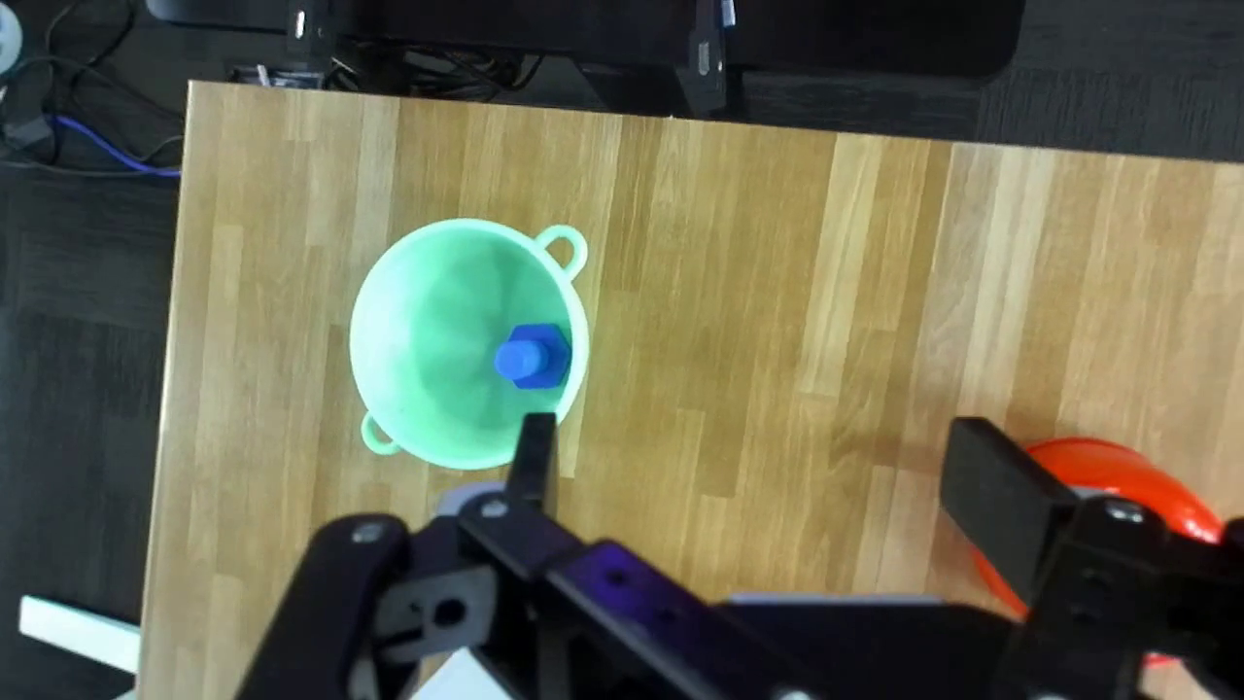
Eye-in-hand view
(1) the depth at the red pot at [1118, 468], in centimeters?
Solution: About 36.5cm
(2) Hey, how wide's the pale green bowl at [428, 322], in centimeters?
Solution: About 15.9cm
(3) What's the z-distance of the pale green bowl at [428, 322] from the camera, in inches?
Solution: About 19.5in
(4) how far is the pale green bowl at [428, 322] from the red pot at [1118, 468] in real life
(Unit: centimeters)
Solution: About 41.8cm
